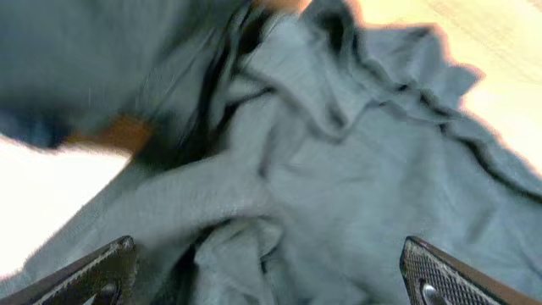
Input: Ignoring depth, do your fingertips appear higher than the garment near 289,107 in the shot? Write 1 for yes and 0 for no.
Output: 0
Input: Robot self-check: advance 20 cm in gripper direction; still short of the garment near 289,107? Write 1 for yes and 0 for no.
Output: 0
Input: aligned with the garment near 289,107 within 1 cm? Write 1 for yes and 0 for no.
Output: 0
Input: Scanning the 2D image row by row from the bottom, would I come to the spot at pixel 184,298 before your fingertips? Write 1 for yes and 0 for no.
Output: 1
